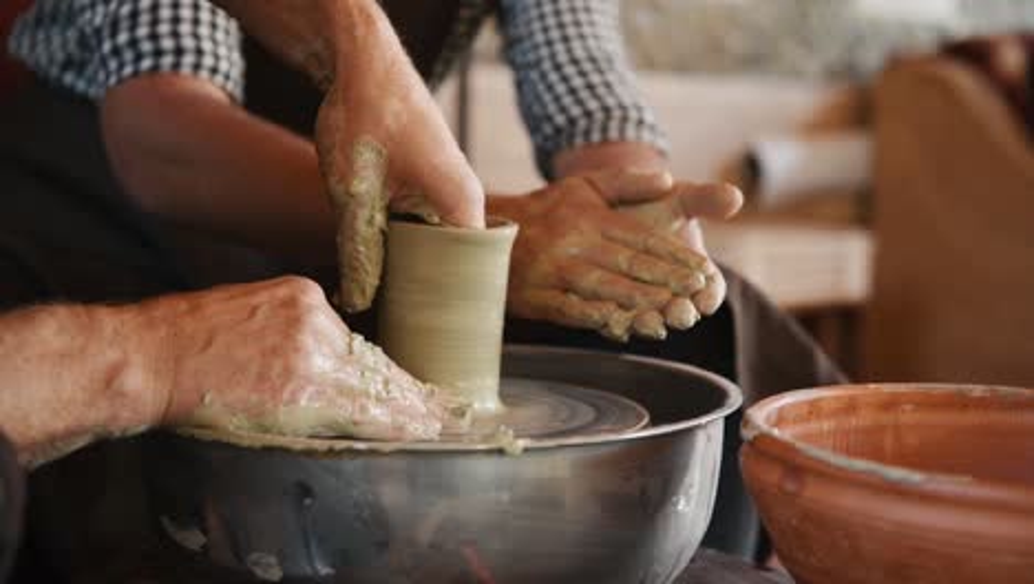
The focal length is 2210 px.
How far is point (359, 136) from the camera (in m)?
1.355
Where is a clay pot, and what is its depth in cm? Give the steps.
Location: (447, 306)
Edge pixels: (438, 226), (476, 412)
Size in pixels = √((476 − 438)² + (412 − 226)²) = 190 px
True size ≈ 11.5 cm
Distance from the camera = focal length × true size ÷ size in pixels = 2210 × 11.5 ÷ 190 = 133.8 cm
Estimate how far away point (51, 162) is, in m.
1.783
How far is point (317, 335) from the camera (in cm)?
125.1
